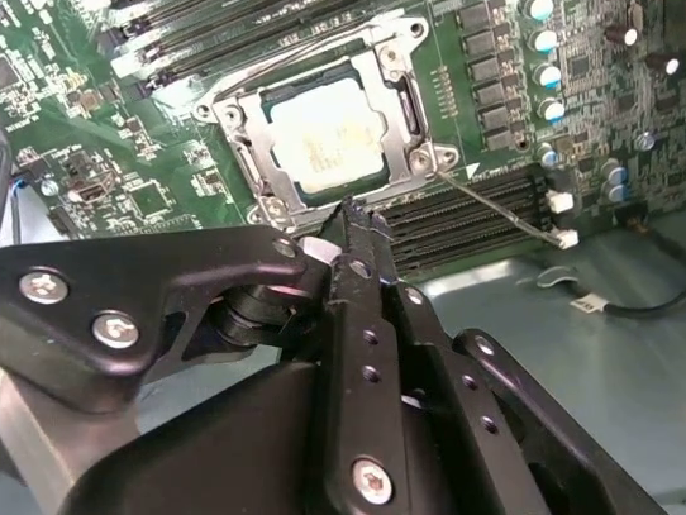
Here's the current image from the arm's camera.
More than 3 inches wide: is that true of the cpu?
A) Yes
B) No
B
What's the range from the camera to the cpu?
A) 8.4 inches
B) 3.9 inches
A
